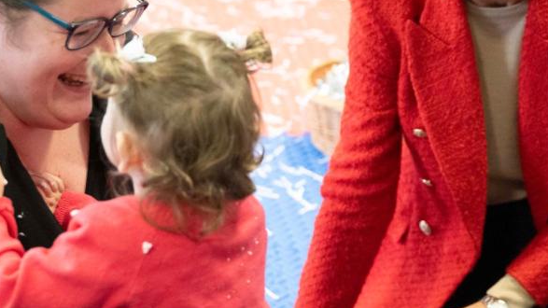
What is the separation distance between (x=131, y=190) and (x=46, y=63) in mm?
248

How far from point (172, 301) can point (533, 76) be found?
2.87 ft

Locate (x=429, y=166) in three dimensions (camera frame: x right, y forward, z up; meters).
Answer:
(0.26, 2.14, -0.02)

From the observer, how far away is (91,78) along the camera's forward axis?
136 centimetres

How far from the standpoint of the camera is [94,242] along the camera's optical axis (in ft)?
4.50

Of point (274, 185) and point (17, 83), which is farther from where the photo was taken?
point (274, 185)

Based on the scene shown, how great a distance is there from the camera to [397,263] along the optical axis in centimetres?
228

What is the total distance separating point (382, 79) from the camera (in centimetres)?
211

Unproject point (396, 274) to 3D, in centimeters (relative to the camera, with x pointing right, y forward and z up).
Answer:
(21, 227, -21)

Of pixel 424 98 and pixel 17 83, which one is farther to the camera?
pixel 424 98

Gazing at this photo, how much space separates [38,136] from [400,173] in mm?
783

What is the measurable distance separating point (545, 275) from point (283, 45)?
6.13 feet

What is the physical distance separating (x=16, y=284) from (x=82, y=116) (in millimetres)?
311

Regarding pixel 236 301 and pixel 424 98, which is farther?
pixel 424 98

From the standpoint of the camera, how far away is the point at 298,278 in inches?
106

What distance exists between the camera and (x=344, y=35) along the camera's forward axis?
400 cm

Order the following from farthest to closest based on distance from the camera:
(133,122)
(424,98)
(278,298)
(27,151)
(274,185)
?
(274,185) → (278,298) → (424,98) → (27,151) → (133,122)

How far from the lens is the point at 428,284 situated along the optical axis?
88.1 inches

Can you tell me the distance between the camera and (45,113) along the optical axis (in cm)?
156

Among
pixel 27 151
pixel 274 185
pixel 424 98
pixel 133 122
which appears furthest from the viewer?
pixel 274 185

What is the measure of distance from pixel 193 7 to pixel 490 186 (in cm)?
204

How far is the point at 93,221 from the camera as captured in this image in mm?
1376

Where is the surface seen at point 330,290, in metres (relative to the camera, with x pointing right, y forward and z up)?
(0.10, 2.22, -0.23)
